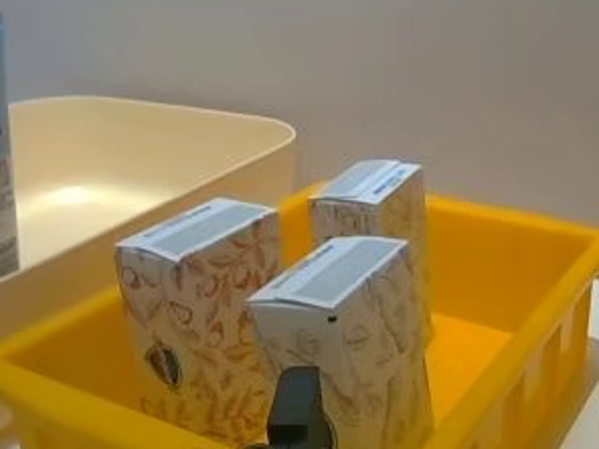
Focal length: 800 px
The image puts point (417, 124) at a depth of fifty-four centimetres.
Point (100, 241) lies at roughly forty centimetres from the camera.
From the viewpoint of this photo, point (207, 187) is forty-seven centimetres away.
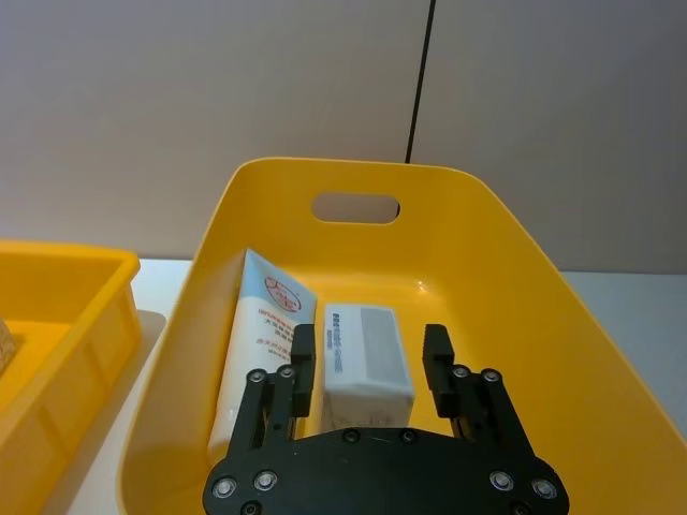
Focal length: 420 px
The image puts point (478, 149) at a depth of thirty-eight centimetres.
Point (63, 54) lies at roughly thirty-two centimetres from the camera.
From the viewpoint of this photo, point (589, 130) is thirty-seven centimetres away.
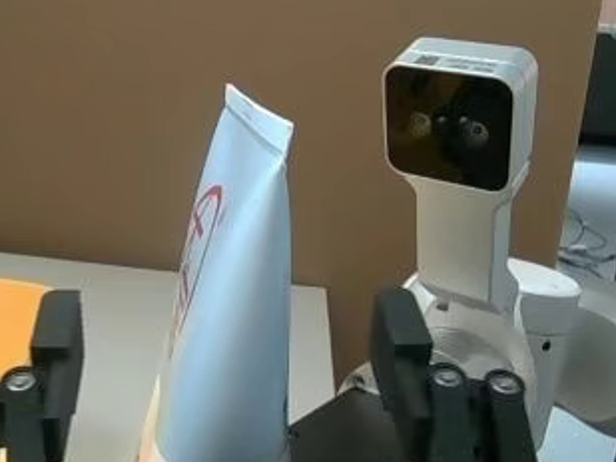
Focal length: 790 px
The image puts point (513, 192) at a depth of twenty-seven centimetres.
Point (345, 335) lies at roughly ninety centimetres from the camera.
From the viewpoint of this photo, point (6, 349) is fifty-two centimetres away.
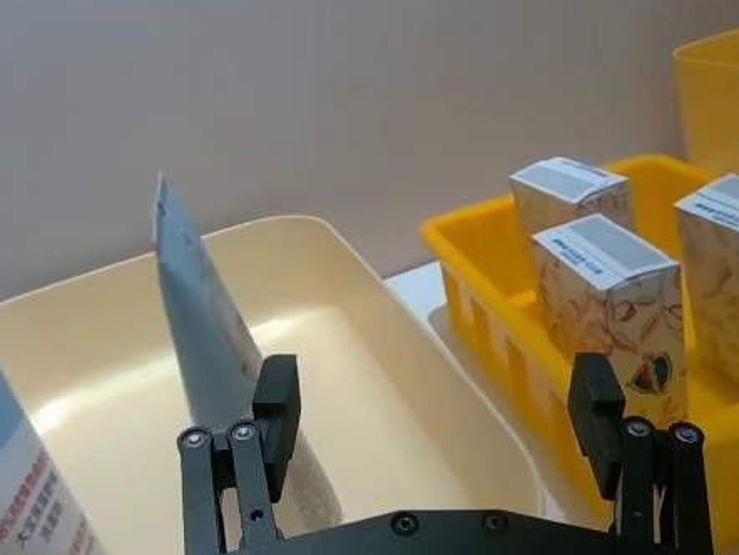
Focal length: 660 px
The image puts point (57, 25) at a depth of thirty-nine centimetres.
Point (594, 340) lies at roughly twenty-seven centimetres from the camera.
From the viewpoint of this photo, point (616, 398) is sixteen centimetres away.
